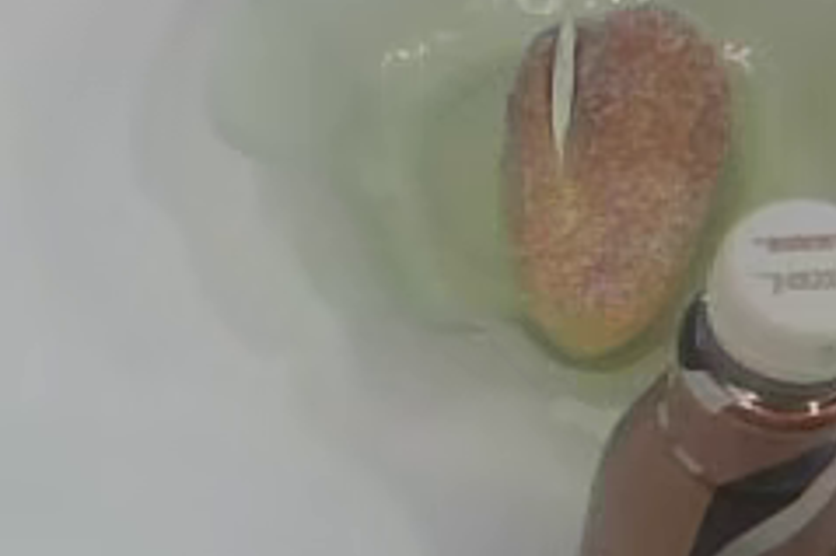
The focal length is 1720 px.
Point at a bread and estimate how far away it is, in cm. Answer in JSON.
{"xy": [606, 187], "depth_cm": 45.9}
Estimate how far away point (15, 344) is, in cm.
51.4
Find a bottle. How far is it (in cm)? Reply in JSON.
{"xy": [722, 519], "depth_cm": 35.4}
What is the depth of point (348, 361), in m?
0.499
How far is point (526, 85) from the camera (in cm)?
48.0
